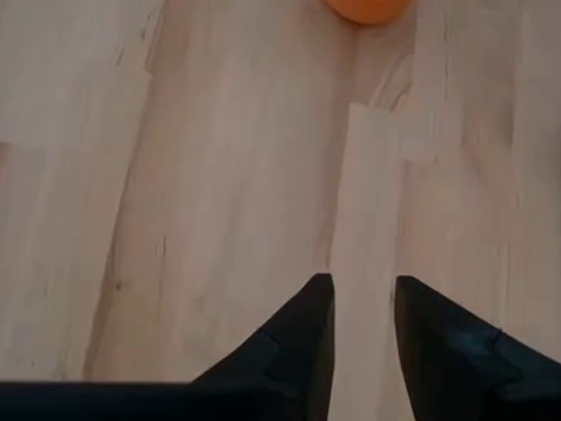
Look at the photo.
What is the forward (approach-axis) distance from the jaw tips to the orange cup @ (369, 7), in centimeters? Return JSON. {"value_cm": 25.5}
